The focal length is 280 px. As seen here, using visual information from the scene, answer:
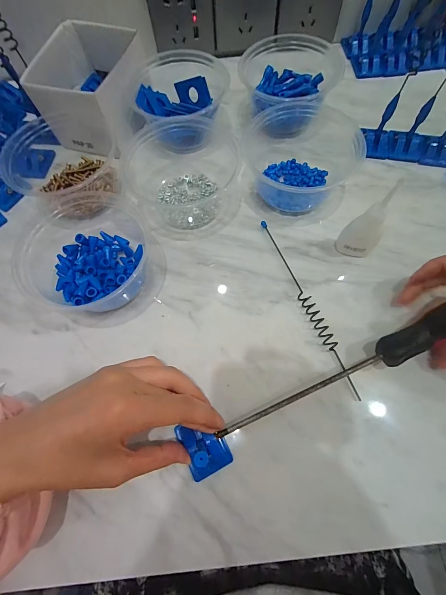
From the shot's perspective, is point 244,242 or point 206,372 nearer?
point 206,372

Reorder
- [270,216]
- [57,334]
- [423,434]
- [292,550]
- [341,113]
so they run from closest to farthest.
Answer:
1. [292,550]
2. [423,434]
3. [57,334]
4. [270,216]
5. [341,113]

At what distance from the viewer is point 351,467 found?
221 millimetres

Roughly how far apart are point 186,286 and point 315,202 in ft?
0.543

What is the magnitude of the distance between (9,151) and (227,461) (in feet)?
1.336

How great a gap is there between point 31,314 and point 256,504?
0.271 metres

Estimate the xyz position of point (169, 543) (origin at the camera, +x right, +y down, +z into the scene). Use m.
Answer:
(-0.040, 0.184, 0.209)

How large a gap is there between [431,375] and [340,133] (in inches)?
11.78

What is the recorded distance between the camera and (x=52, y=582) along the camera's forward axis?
20.3cm

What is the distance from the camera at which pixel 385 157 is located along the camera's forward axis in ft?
1.095

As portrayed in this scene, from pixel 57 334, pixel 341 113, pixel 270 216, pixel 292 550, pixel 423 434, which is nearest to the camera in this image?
pixel 292 550

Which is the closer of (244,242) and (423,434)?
(423,434)

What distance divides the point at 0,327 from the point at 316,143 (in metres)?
0.415

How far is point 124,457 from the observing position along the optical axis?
0.606ft

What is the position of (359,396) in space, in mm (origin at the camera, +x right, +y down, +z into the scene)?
(116, 84, 237)

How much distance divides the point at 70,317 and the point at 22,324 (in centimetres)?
5.0

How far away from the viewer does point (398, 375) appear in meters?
0.246

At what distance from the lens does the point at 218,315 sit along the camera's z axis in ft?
0.904

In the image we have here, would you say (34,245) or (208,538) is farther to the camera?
(34,245)

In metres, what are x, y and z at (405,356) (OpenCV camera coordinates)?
(0.142, 0.046, 0.218)

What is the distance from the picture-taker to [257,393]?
9.60 inches

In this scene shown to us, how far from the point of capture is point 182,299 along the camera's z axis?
28.2cm

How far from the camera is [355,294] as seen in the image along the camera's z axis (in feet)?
0.895
